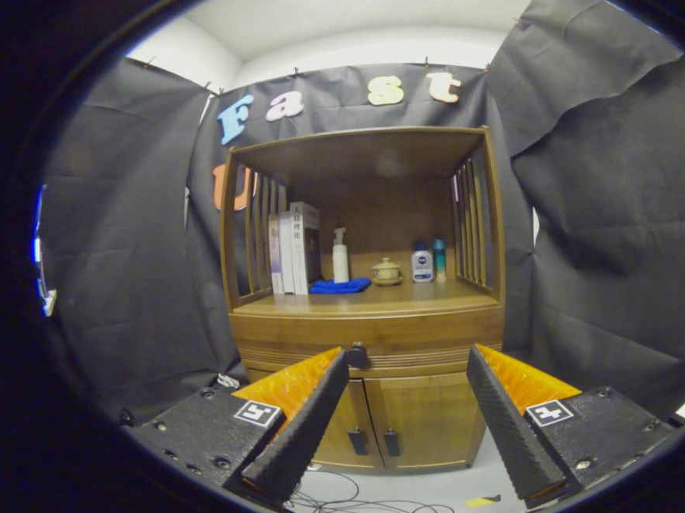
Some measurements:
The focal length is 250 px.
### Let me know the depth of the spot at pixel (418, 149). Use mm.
495

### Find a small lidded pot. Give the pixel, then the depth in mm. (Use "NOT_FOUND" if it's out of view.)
(386, 271), 681 mm

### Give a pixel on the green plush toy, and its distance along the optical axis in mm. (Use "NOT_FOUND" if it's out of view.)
NOT_FOUND

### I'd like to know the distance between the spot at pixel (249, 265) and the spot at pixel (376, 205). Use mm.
425

